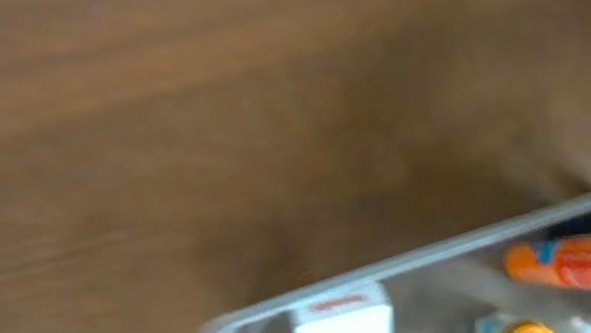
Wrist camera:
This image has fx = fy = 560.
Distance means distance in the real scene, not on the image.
Please determine how far apart pixel column 209, row 219 and pixel column 557, row 151 are. Tell me briefly.
It's about 25.5 cm.
Tell me the distance from the viewpoint to pixel column 5, row 282. Tell me briefly.
36.5 cm or so.
Estimate how far from the lens pixel column 557, row 151 is. Tell me briefly.
Close to 39.4 cm.
Checking: how far is pixel column 200, row 262 from my camera right now? Tell me briefly.
37.2 cm, roughly.
What's the camera depth reading for pixel column 209, row 219? Tell me briefly.
It's about 37.6 cm away.
How far are pixel column 269, row 260 and pixel column 238, row 52 from each other? Tell me briefly.
Straight line: 14.5 cm.
